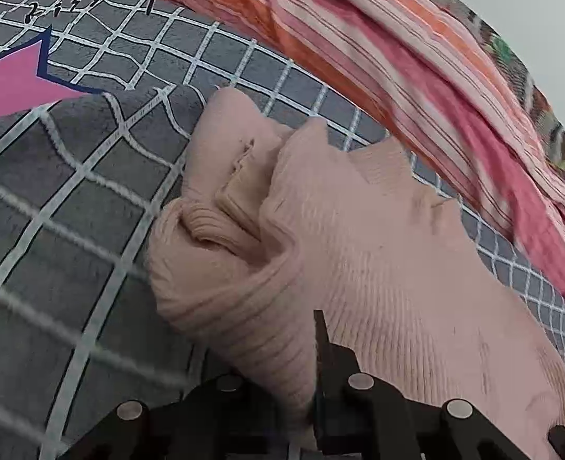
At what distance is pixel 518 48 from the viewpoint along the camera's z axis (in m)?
0.420

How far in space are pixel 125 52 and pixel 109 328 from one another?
231 mm

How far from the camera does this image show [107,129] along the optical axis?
0.151 m

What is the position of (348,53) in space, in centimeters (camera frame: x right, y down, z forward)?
(7.3, -19.9, 31.9)

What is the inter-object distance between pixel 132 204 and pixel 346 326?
11.5 centimetres

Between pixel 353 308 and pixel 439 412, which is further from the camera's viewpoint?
pixel 353 308

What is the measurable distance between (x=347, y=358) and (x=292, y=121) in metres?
0.242

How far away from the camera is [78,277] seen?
10.5 cm

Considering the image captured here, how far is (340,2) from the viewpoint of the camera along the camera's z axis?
29.7cm

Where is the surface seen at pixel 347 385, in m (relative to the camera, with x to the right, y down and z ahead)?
(0.017, 0.040, 0.075)

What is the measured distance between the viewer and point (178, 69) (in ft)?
0.828

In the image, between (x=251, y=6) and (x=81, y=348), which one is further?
(x=251, y=6)

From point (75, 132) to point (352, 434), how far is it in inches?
6.67

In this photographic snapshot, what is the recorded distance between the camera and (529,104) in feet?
1.337

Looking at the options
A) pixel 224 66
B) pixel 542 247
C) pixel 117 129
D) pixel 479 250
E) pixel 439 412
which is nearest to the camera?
pixel 439 412

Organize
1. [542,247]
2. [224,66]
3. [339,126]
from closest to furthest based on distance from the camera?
[224,66] < [339,126] < [542,247]

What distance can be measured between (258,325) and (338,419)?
31mm

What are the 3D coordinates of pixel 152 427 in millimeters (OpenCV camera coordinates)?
(-32, 47, 63)

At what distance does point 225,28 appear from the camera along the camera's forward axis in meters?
0.265

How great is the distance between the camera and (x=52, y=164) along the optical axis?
0.123 m

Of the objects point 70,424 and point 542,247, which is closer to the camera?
point 70,424

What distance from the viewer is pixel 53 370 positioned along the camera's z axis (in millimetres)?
79

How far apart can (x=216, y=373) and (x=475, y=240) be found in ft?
1.161
